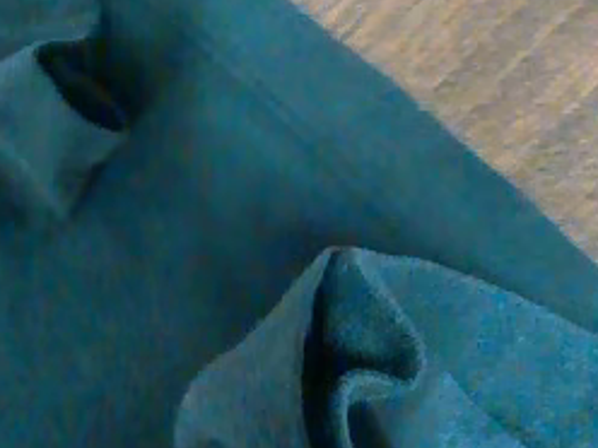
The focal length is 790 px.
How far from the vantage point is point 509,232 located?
16.0 centimetres

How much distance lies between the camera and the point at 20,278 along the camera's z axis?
21.1 cm

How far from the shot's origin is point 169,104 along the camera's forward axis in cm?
19.9

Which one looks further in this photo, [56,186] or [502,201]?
[56,186]

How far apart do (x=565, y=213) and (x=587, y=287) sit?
0.050 ft

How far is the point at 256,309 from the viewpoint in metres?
0.183

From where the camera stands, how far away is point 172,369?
7.48 inches

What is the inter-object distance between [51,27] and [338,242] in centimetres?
10.3

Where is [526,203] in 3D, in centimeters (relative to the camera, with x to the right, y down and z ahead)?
(4.6, -0.4, 15.9)

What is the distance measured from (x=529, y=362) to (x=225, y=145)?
8.6 centimetres

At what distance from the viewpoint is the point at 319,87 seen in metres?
0.181

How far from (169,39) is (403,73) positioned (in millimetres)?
65

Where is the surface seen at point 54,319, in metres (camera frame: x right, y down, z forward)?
(-0.063, 0.024, 0.205)

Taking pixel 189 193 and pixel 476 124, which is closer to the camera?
pixel 476 124

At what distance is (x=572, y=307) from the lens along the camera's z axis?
6.02 inches

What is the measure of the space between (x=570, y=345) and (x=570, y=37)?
0.207 ft

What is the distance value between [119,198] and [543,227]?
10.5cm

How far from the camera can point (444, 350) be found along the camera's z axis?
157 mm

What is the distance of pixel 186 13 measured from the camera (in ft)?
0.655

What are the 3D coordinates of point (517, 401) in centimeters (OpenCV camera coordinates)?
(4.2, 3.3, 15.2)

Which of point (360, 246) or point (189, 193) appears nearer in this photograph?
point (360, 246)
